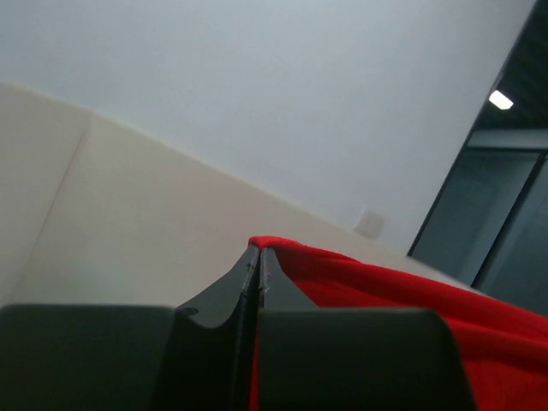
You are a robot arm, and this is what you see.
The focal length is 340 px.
(1) Distance of the point at (282, 80) from the lens, in cm?
Solution: 93.4cm
(2) From the point at (337, 175), how far is the point at (282, 80), in cm?
Solution: 32.8cm
(3) Which one is closer to the lens, the point at (432, 91) or the point at (44, 181), in this image?
Solution: the point at (44, 181)
(4) How far away from the viewer does the point at (469, 70) sit, in cm?
Solution: 110.4cm
(5) I'd like the distance from the camera to the point at (337, 175). Use cm.
Solution: 104.4cm
